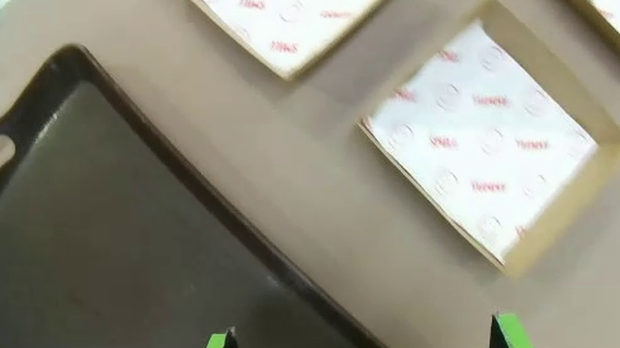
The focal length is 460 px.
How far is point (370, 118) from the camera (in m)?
0.289
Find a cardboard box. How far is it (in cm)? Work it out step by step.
Pixel: (548, 74)
Edge pixels: (420, 56), (578, 214)
Apparent size = √((578 - 420)² + (214 - 56)²) = 223 px
Physical size ≈ 15.0 cm
Distance = focal length × physical size / apparent size = 460 × 15.0 / 223 = 30.9 cm
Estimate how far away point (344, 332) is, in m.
0.294
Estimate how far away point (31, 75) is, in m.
0.298
